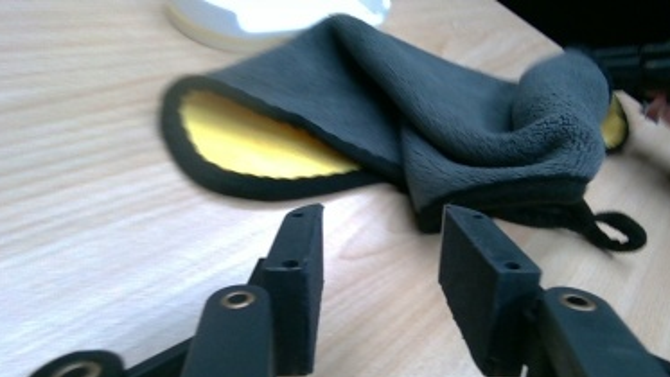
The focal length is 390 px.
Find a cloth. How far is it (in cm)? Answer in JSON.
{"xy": [484, 142], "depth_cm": 18.5}
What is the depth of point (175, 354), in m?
0.066
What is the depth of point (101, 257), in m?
0.129
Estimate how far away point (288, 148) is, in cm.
18.7
